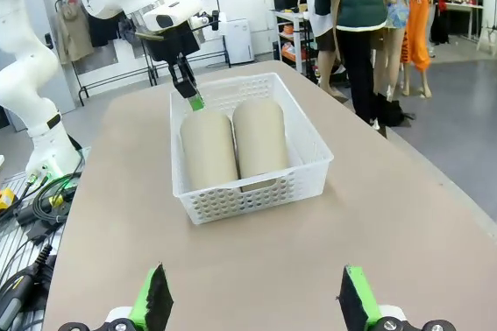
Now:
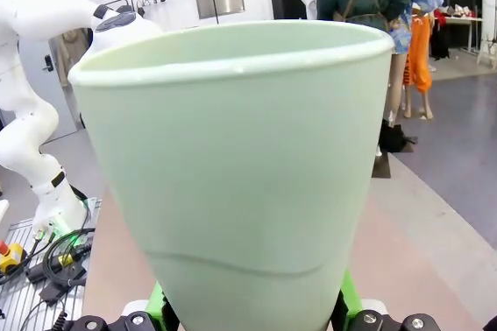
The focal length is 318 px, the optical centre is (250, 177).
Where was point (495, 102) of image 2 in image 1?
[495, 86]
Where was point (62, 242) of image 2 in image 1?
[54, 185]
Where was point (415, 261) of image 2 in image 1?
[413, 174]
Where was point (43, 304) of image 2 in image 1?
[30, 243]
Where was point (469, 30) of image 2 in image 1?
[469, 17]
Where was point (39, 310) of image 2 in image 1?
[26, 249]
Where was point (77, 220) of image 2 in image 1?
[70, 165]
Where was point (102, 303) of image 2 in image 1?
[86, 218]
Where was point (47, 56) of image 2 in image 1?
[47, 34]
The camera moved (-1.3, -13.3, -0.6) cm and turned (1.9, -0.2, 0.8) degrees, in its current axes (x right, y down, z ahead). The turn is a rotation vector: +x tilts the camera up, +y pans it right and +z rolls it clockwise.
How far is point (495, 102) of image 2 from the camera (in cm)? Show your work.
Same point in image 1: (495, 86)
Lens distortion: too large to triangulate
Estimated depth ≈ 267.8 cm
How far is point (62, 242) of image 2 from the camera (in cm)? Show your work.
Same point in image 1: (54, 185)
Lens distortion: too large to triangulate
Estimated depth ≈ 80.1 cm
